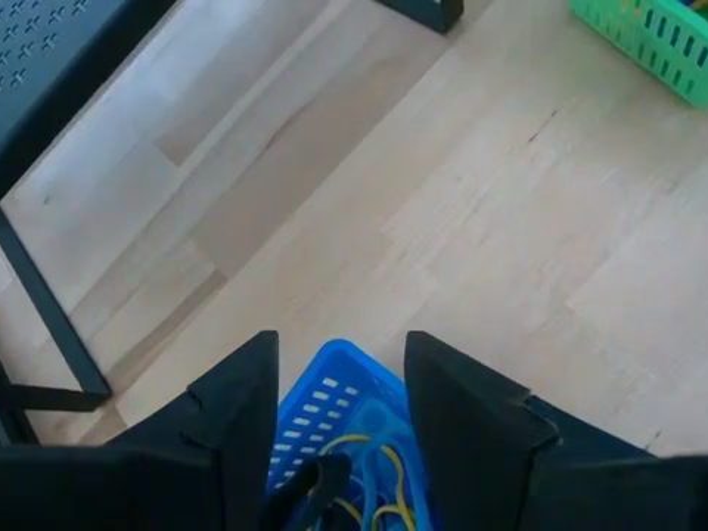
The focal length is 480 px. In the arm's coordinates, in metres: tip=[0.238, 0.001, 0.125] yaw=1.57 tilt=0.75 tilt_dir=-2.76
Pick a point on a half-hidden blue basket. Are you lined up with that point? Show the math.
Half-hidden blue basket: at (345, 398)
Going straight down, the gripper lands at: (392, 386)
Offset right in the image ≈ -0.029 m
Offset up in the image ≈ -0.001 m
Image right, in the arm's axes = (cos(yaw), sin(yaw)) = (cos(1.57), sin(1.57)) = (0.001, 1.000)
Image up, in the arm's axes = (-sin(yaw), cos(yaw)) = (-1.000, 0.001)
Move = offset right × image right + offset up × image up = -0.029 × (0.001, 1.000) + (-0.001) × (-1.000, 0.001) = (0.001, -0.029) m
Goal = tip + move = (0.238, 0.001) + (0.001, -0.029) = (0.239, -0.028) m
Length of the move = √(0.001² + (-0.029)²) = 0.029 m
Lined up (within 0.02 m)? 0.029 ≥ 0.02, so no
